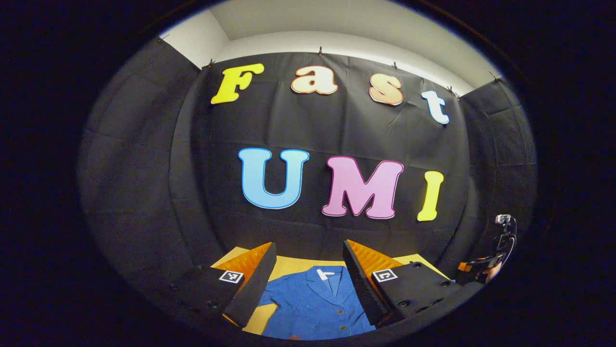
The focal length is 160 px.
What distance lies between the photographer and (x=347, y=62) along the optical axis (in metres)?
0.611

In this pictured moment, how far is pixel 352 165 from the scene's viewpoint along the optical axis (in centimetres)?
62.9

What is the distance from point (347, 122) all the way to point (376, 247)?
2.321 feet

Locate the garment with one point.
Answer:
[313,304]

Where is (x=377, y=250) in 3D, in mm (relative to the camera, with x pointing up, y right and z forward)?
(-436, 365, 661)

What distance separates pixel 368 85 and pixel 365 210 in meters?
0.703

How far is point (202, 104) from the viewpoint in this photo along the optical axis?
67.6 centimetres

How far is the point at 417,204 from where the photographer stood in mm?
624

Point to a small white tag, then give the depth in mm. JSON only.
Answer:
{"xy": [321, 273], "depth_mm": 566}

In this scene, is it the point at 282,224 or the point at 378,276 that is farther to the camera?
the point at 282,224

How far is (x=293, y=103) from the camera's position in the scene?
2.121ft

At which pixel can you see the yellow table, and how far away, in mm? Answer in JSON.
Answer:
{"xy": [293, 265], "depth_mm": 648}

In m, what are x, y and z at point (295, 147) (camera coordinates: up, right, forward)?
(0.146, -0.053, 0.658)

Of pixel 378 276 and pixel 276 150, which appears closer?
pixel 378 276

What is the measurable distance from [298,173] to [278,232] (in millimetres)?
337

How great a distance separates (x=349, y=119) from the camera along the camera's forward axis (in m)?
0.622

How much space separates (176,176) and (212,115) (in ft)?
1.466

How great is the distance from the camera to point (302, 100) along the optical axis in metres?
0.642

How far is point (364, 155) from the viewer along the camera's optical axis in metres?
0.628
